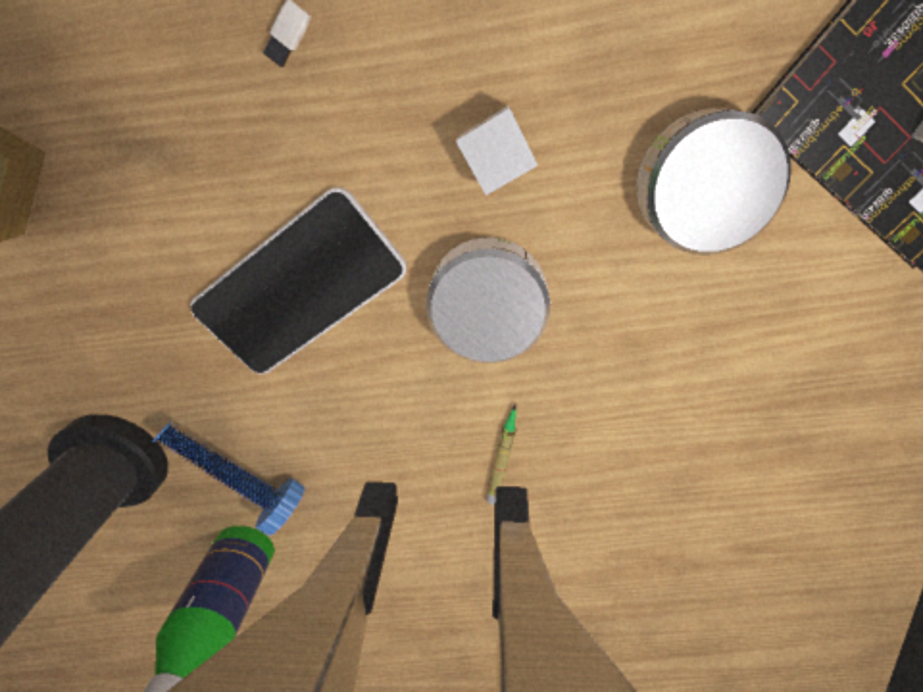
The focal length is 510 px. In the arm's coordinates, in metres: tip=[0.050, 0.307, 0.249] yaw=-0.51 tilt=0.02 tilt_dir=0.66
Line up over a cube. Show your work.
Cube: at (497, 150)
Spot straight below the gripper: (480, 220)
Offset right in the picture ≈ 0.010 m
Offset up in the picture ≈ 0.049 m
Picture right, in the arm's axes = (cos(yaw), sin(yaw)) = (cos(-0.51), sin(-0.51)) = (0.873, -0.488)
Picture up, in the arm's axes = (-sin(yaw), cos(yaw)) = (0.488, 0.873)
Move = offset right × picture right + offset up × picture up = 0.010 × (0.873, -0.488) + 0.049 × (0.488, 0.873) = (0.033, 0.038) m
Goal = tip + move = (0.050, 0.307) + (0.033, 0.038) = (0.083, 0.345) m
Distance to move = √(0.033² + 0.038²) = 0.050 m
Lined up to begin with (within 0.02 m)? 0.050 ≥ 0.02, so no
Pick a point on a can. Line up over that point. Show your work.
Can: at (489, 300)
Spot straight below the gripper: (480, 220)
Offset right in the picture ≈ 0.008 m
Offset up in the picture ≈ -0.045 m
Picture right, in the arm's axes = (cos(yaw), sin(yaw)) = (cos(-0.51), sin(-0.51)) = (0.873, -0.488)
Picture up, in the arm's axes = (-sin(yaw), cos(yaw)) = (0.488, 0.873)
Move = offset right × picture right + offset up × picture up = 0.008 × (0.873, -0.488) + (-0.045) × (0.488, 0.873) = (-0.015, -0.043) m
Goal = tip + move = (0.050, 0.307) + (-0.015, -0.043) = (0.035, 0.264) m
Distance to move = √((-0.015)² + (-0.043)²) = 0.046 m
Lined up to begin with (within 0.02 m)? 0.046 ≥ 0.02, so no
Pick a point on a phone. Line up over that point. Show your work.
Phone: at (300, 281)
Spot straight below the gripper: (480, 220)
Offset right in the picture ≈ -0.127 m
Offset up in the picture ≈ -0.045 m
Picture right, in the arm's axes = (cos(yaw), sin(yaw)) = (cos(-0.51), sin(-0.51)) = (0.873, -0.488)
Picture up, in the arm's axes = (-sin(yaw), cos(yaw)) = (0.488, 0.873)
Move = offset right × picture right + offset up × picture up = -0.127 × (0.873, -0.488) + (-0.045) × (0.488, 0.873) = (-0.133, 0.023) m
Goal = tip + move = (0.050, 0.307) + (-0.133, 0.023) = (-0.083, 0.330) m
Distance to move = √((-0.133)² + 0.023²) = 0.135 m
Lined up to begin with (within 0.02 m)? 0.135 ≥ 0.02, so no
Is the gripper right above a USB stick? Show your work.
USB stick: at (287, 33)
Spot straight below the gripper: (480, 220)
Offset right in the picture ≈ -0.113 m
Offset up in the picture ≈ 0.108 m
Picture right, in the arm's axes = (cos(yaw), sin(yaw)) = (cos(-0.51), sin(-0.51)) = (0.873, -0.488)
Picture up, in the arm's axes = (-sin(yaw), cos(yaw)) = (0.488, 0.873)
Move = offset right × picture right + offset up × picture up = -0.113 × (0.873, -0.488) + 0.108 × (0.488, 0.873) = (-0.046, 0.149) m
Goal = tip + move = (0.050, 0.307) + (-0.046, 0.149) = (0.004, 0.456) m
Distance to move = √((-0.046)² + 0.149²) = 0.156 m
Lined up (within 0.02 m)? 0.156 ≥ 0.02, so no
